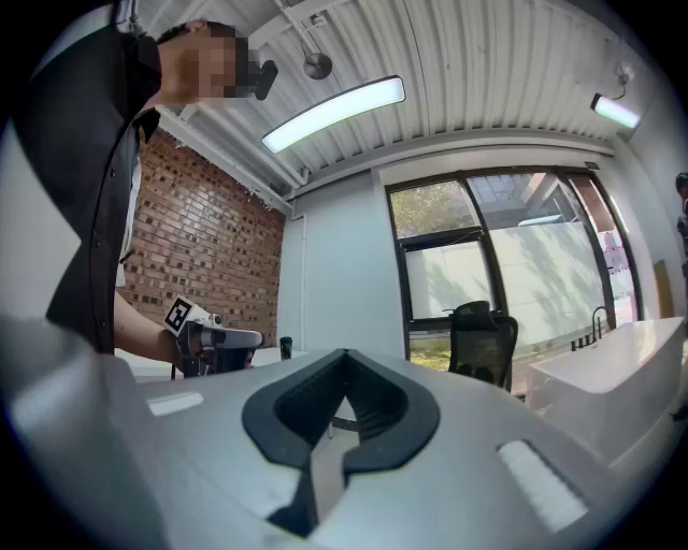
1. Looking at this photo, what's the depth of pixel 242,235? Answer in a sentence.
It's roughly 1.46 metres from the lens.
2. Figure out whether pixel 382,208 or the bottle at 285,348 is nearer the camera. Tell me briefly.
The bottle at 285,348.
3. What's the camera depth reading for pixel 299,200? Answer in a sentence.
Its depth is about 2.08 metres.
